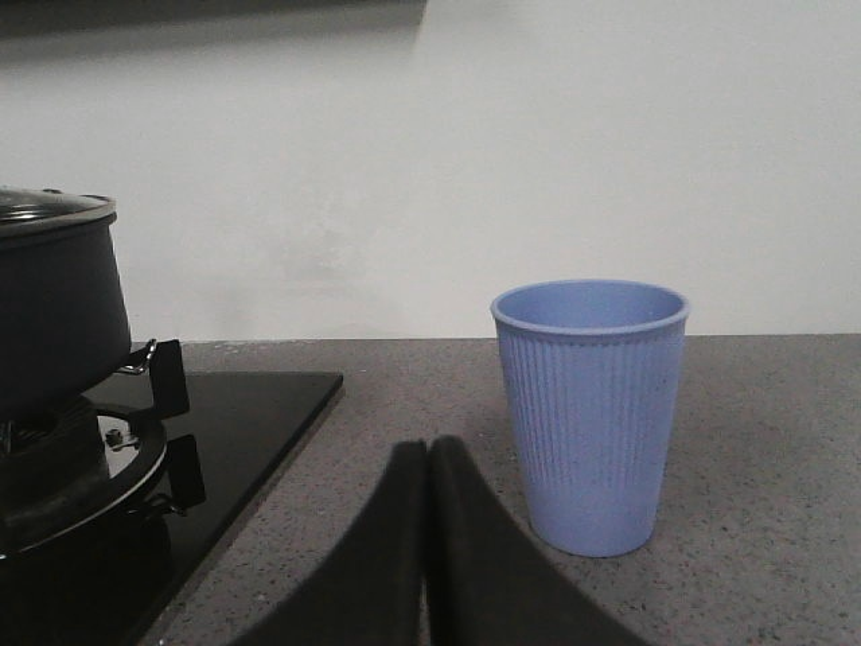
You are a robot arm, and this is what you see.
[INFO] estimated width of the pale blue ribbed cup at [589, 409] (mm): 65
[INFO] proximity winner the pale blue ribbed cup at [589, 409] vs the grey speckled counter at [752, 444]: pale blue ribbed cup
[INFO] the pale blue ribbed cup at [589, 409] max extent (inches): 4.9
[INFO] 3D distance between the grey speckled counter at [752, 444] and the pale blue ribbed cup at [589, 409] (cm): 17.1
